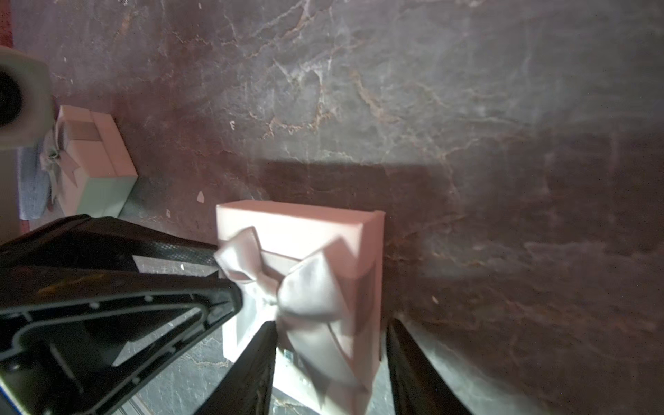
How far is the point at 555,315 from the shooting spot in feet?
0.267

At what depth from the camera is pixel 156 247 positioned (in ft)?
0.387

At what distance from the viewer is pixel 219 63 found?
0.152m

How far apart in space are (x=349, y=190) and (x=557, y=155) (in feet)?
0.252

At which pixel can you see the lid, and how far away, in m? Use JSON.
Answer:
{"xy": [298, 222], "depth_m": 0.086}

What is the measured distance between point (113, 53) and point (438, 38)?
0.287 m

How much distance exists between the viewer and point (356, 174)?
113 mm

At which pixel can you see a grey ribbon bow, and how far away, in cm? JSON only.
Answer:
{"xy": [305, 287], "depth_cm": 8.2}

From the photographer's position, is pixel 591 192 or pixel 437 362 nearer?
pixel 591 192

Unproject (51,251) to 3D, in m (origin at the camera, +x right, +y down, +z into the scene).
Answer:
(-0.122, 0.020, 0.103)

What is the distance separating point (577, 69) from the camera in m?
0.073

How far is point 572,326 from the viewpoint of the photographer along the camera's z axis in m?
0.079

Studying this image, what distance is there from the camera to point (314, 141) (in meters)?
0.123

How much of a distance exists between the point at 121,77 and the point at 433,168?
282 millimetres

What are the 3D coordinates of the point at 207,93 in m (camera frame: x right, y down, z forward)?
(-0.083, -0.070, 0.160)

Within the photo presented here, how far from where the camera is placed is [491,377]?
92 mm

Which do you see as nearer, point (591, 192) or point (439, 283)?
point (591, 192)

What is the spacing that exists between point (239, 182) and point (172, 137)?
0.081 m
